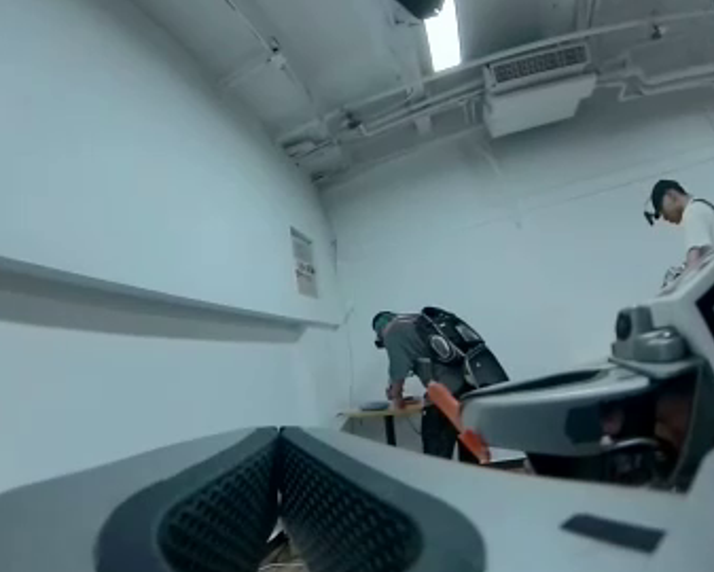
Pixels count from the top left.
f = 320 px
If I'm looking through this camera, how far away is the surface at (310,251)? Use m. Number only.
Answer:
2.61
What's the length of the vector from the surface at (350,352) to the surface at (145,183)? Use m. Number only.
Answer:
2.24
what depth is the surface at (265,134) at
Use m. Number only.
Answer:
2.30
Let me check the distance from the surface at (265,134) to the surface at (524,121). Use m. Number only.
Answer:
2.19
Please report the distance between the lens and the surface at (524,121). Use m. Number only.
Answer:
2.53
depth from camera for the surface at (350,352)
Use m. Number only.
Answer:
2.89
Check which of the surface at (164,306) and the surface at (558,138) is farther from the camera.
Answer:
surface at (558,138)
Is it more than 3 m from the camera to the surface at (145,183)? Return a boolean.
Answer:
False
